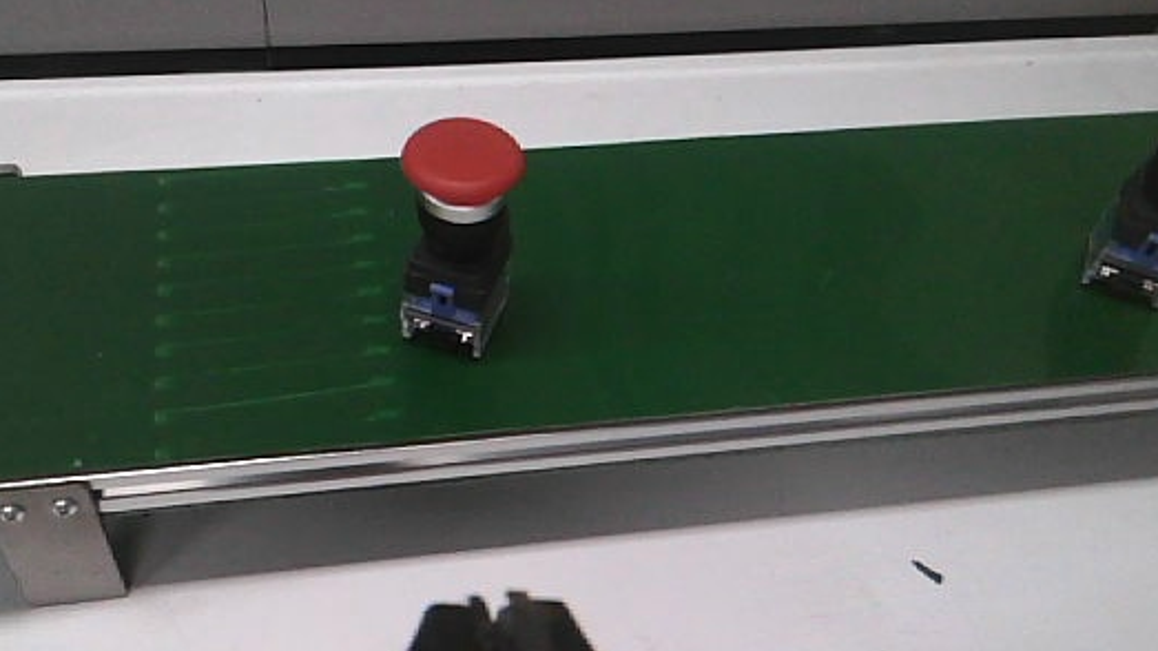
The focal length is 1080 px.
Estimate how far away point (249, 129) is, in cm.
55.5
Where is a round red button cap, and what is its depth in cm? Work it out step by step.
Location: (463, 162)
Endpoints: (401, 161), (523, 161)
Size in the image = 523 - 401 = 122 px
Real size ≈ 3.8 cm
Depth = focal length · real size / size in the image = 1080 · 3.8 / 122 = 33.6 cm
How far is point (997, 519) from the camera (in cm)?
43.5
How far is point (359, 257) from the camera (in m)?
0.409
